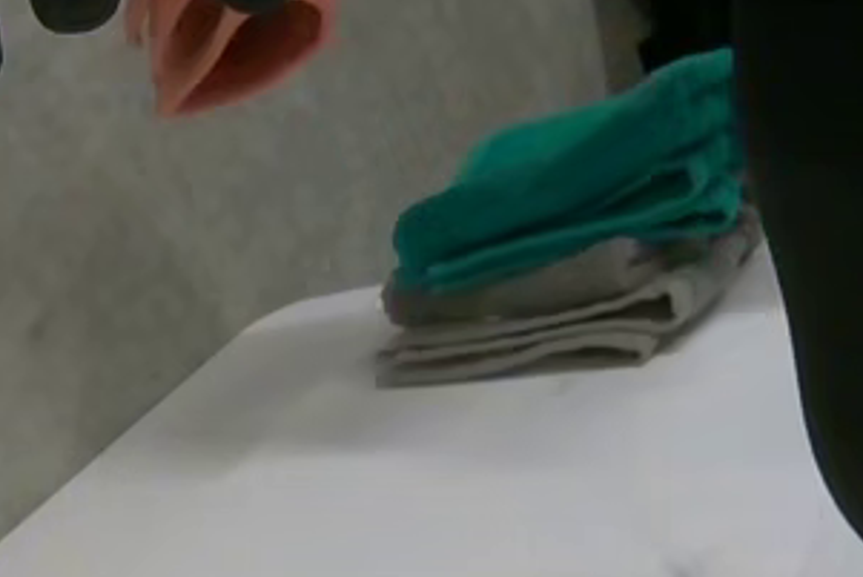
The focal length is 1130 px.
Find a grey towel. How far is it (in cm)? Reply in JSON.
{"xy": [617, 331], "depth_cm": 60.3}
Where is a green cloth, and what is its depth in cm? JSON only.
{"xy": [643, 162], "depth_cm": 57.8}
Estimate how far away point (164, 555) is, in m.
0.64
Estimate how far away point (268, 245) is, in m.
1.04
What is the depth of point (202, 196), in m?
0.98
